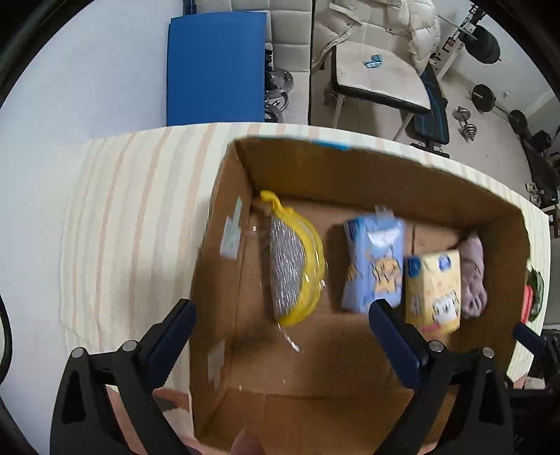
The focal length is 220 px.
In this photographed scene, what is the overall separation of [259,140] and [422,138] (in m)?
1.309

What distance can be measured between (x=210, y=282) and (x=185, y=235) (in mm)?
122

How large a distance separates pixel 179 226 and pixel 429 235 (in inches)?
12.59

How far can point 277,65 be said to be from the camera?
0.594 meters

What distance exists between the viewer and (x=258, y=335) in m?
0.219

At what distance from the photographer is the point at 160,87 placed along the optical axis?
1.403 ft

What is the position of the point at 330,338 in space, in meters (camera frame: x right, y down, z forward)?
(0.055, 0.114, 0.218)

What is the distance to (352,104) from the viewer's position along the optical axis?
3.452ft

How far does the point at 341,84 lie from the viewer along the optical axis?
0.614 m

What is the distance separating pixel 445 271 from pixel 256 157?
21.8 cm

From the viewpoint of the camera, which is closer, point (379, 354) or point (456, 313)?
point (456, 313)

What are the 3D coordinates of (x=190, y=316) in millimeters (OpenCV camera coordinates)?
(-46, 40, 95)

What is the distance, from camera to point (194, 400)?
0.118m

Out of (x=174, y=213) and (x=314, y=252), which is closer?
(x=314, y=252)

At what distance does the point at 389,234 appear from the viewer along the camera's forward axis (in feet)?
0.653

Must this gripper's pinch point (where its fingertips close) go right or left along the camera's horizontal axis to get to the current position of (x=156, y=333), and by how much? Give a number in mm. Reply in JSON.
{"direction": "left", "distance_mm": 52}

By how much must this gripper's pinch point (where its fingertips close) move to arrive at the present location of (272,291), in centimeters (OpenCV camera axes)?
(-0.8, 1.9, 7.6)

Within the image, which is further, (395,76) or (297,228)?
(395,76)

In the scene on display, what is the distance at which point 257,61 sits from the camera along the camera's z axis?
455mm

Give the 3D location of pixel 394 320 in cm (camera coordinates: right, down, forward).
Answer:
(5.1, 3.8, 8.1)

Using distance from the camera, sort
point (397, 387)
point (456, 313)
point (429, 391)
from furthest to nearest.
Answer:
point (397, 387), point (456, 313), point (429, 391)

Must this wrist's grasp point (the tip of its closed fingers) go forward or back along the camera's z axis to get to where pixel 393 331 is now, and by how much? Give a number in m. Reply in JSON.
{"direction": "back", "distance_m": 0.054}

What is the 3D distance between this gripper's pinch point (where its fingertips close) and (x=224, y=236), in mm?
66

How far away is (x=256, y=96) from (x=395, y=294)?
586mm

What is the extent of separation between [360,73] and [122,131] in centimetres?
82.7

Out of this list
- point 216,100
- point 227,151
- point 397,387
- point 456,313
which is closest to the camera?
point 227,151

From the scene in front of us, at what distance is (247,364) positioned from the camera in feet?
0.705
